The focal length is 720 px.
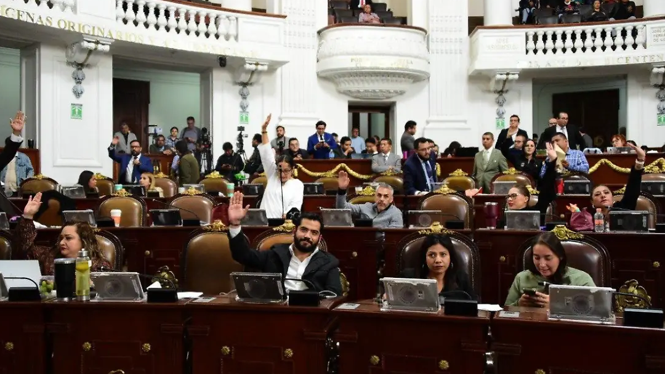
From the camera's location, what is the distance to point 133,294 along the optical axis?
3.19 m

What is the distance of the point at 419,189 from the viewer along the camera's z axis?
25.3 ft

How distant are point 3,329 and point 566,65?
11.5 metres

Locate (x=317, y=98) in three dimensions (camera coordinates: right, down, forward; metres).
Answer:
(-0.28, -1.65, 13.46)

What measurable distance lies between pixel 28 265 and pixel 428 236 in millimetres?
2026

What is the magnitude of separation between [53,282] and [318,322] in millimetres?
1407

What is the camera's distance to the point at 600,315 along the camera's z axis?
2739mm

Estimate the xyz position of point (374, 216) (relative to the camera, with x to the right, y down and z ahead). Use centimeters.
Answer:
(34, 24, 596)

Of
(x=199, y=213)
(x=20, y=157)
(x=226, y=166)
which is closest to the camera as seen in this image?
(x=199, y=213)

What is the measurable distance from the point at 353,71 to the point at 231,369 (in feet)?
34.1

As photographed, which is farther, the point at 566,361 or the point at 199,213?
the point at 199,213

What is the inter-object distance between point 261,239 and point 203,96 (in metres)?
9.10

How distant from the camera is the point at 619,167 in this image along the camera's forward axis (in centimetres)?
906

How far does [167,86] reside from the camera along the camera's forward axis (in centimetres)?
1530

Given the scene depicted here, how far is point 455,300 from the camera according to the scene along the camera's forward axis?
113 inches

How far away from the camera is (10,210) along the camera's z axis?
215 inches

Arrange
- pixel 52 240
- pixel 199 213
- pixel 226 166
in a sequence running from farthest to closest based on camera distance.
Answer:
1. pixel 226 166
2. pixel 199 213
3. pixel 52 240

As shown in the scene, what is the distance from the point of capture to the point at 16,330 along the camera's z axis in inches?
123

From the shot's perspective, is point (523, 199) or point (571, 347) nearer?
point (571, 347)

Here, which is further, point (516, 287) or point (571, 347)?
point (516, 287)

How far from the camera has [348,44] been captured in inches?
509

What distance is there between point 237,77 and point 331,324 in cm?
1029

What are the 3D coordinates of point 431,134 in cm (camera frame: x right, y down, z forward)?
(186, -99, 1360)
